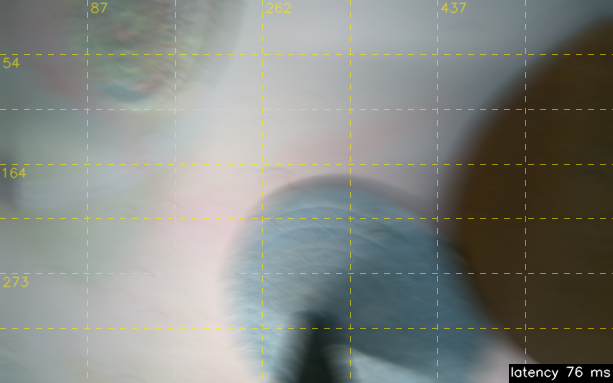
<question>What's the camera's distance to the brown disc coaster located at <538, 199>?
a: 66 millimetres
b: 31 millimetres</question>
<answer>a</answer>
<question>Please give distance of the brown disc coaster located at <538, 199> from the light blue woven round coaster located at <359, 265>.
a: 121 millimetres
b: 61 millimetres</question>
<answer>b</answer>
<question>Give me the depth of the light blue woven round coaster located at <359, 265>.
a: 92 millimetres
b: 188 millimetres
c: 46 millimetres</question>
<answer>a</answer>
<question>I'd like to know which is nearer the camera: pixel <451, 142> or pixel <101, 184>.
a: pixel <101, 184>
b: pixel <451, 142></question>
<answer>b</answer>
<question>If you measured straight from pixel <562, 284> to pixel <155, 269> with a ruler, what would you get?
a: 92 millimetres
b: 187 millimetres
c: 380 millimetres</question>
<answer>b</answer>
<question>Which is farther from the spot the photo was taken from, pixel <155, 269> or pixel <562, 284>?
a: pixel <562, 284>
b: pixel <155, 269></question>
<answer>b</answer>
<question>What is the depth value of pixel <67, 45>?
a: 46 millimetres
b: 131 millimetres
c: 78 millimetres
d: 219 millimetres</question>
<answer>b</answer>
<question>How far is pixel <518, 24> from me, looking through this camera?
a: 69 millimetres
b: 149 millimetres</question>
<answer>a</answer>
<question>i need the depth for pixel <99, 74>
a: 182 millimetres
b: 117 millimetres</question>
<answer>b</answer>
